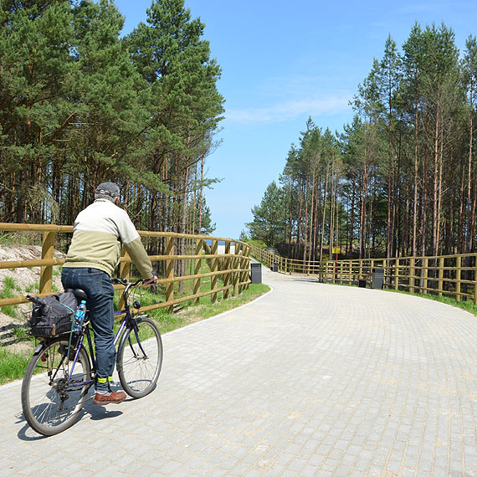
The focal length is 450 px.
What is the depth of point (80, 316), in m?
3.656
